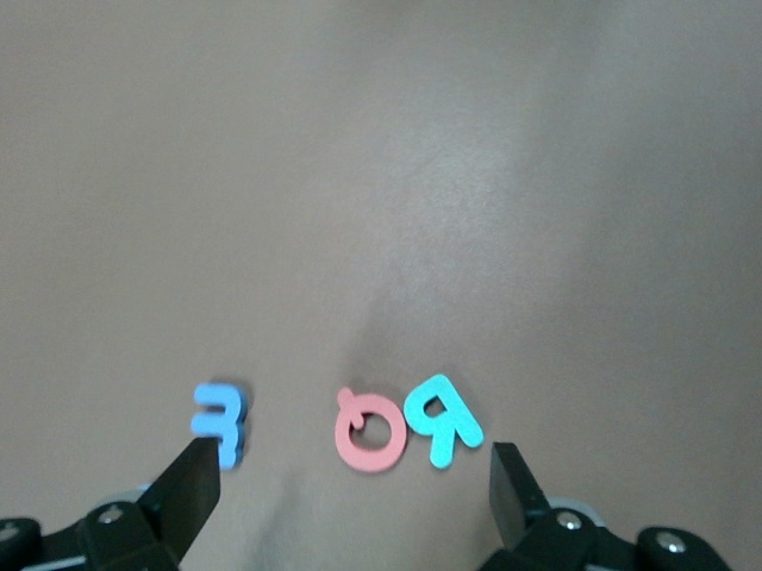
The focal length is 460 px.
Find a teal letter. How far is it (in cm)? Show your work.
Position in the image: (456, 419)
Endpoints: (417, 386), (454, 442)
Size in the image = √((454 - 417)² + (442 - 386)²) = 67 px
Actual size ≈ 2.8 cm
Depth = focal length × actual size / size in the image = 460 × 2.8 / 67 = 19.2 cm
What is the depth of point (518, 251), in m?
0.214
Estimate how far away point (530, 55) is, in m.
0.233
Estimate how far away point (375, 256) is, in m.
0.224
